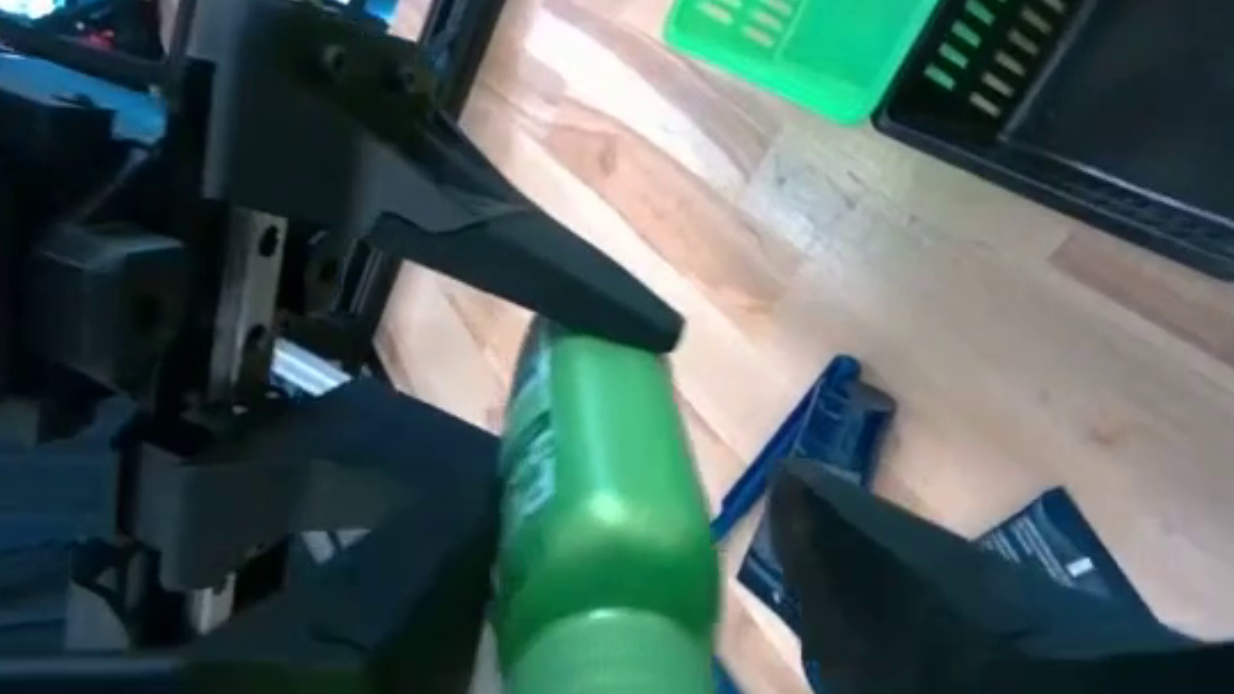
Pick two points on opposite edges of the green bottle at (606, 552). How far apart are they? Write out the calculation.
Real span ~ 2.4 cm
Edge pixels: (499, 558), (709, 548)
Apparent span = sqrt((709 - 499)**2 + (558 - 548)**2) = 210 px
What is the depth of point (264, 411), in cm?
14.9
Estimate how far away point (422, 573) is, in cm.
7.1
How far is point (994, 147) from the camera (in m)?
0.248
